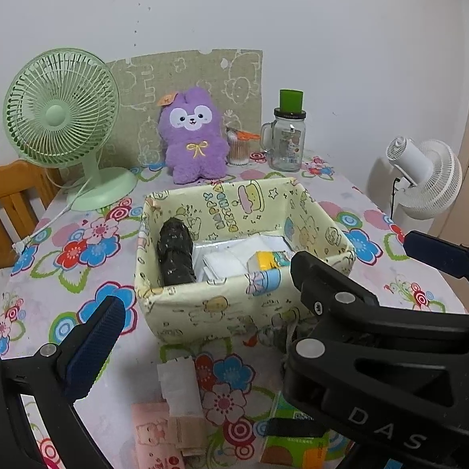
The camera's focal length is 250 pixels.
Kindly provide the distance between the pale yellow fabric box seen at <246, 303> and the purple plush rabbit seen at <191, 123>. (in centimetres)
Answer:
40.9 cm
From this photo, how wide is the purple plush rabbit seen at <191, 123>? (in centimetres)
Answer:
12.0 cm
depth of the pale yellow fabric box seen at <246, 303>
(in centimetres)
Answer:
19.6 cm
